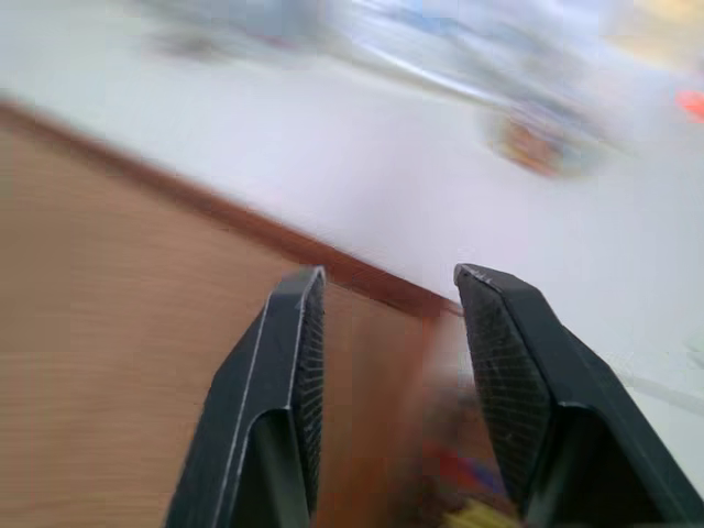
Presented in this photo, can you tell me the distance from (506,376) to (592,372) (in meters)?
0.01

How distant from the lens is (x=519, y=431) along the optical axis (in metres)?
0.07

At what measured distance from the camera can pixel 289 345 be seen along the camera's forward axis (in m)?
0.07

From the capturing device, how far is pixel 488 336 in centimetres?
7.9

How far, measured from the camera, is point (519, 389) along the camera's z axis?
6.5cm

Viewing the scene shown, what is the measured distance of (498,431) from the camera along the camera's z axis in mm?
74

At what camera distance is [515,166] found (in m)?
0.32

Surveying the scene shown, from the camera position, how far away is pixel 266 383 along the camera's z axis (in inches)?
2.43

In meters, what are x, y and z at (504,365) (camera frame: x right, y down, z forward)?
(0.026, 0.017, 0.071)

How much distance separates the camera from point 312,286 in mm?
84

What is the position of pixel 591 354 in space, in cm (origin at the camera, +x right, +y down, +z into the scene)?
(3.6, 1.3, 6.3)

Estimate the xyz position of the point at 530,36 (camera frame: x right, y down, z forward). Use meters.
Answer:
(0.144, -0.176, 0.334)

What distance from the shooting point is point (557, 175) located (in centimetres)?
31.0
